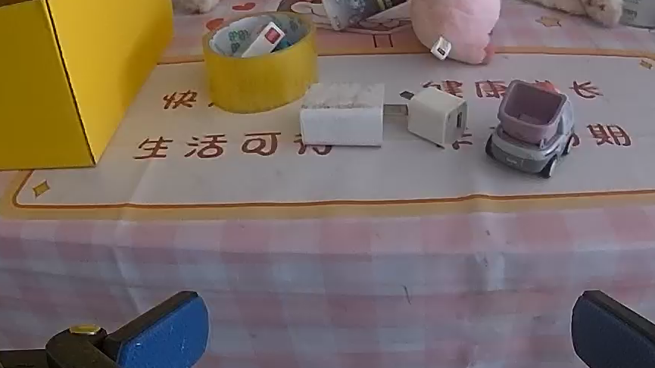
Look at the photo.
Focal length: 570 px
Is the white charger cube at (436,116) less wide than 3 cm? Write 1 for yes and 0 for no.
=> 0
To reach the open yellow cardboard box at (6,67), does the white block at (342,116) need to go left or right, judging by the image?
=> Left.
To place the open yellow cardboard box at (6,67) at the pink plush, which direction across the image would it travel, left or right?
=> Right.
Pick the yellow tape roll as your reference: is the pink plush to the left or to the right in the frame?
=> Right.
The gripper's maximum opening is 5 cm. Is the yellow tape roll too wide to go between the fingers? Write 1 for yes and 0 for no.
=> 1
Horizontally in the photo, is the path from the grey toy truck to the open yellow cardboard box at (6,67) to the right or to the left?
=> Left.
